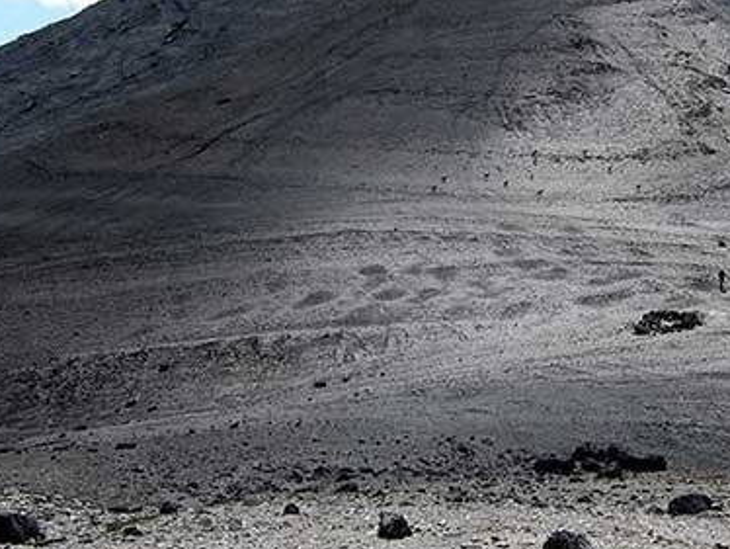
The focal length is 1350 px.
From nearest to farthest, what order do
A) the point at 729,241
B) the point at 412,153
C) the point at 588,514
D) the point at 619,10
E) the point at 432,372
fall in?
the point at 588,514
the point at 432,372
the point at 729,241
the point at 412,153
the point at 619,10

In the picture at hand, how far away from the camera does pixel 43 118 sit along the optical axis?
3082 centimetres

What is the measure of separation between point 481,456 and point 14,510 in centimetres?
404

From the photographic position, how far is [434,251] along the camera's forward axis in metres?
19.7

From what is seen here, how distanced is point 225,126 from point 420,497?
18.0m

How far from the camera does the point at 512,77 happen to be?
2774 centimetres

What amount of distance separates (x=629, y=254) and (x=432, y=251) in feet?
9.51

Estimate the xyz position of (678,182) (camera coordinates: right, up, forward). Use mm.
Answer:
(5550, 1626, 23516)

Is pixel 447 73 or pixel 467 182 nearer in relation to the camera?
pixel 467 182

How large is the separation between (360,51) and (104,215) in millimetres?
8872

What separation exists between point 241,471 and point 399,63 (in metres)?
19.0

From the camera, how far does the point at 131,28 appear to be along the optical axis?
35661 mm

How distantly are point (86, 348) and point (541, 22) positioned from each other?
639 inches

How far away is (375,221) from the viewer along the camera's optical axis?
20993 millimetres

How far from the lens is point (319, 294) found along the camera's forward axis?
18.3 metres

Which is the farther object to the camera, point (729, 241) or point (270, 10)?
point (270, 10)

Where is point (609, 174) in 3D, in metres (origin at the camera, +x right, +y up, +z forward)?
(4.37, 1.78, 23.78)

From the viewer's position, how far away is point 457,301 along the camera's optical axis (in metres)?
17.9

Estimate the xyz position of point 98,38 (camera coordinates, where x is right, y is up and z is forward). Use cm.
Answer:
(-696, 619, 3566)

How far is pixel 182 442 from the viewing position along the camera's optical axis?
12.5 m

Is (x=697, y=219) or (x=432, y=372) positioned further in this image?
(x=697, y=219)

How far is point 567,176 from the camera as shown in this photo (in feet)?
77.5

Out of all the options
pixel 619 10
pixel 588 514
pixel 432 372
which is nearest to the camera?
pixel 588 514
